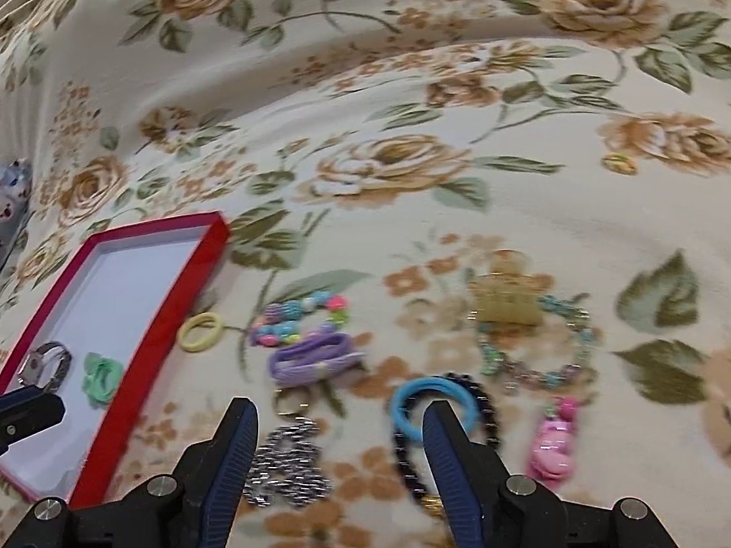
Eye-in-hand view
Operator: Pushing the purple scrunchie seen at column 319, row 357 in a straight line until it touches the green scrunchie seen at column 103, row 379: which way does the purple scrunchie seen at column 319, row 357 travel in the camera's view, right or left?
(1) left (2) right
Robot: (1)
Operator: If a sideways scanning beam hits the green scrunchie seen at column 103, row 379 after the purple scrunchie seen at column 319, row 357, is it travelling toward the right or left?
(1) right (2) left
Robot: (2)
